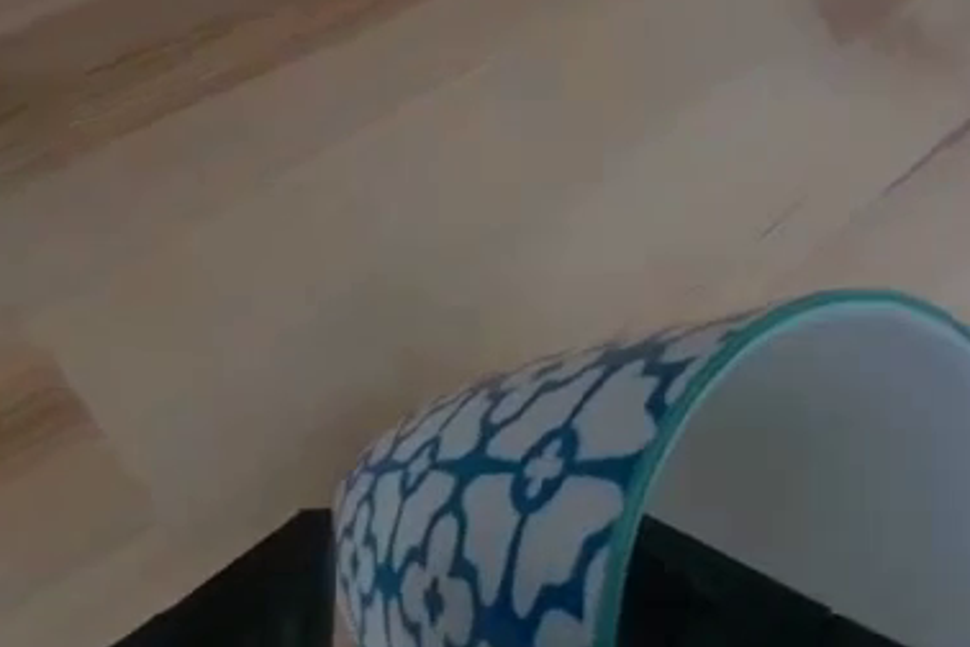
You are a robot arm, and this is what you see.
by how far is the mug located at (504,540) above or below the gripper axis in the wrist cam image That's 0.8 centimeters up, gripper frame.
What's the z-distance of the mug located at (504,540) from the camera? About 9.5 centimeters.
